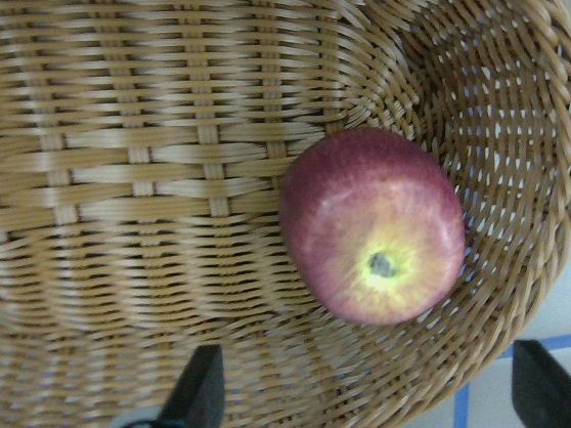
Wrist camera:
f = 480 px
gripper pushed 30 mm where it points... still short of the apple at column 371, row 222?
No.
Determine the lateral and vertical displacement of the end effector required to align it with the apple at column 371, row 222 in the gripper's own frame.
4 mm to the right and 41 mm up.
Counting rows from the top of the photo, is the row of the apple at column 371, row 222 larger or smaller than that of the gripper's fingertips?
Smaller.
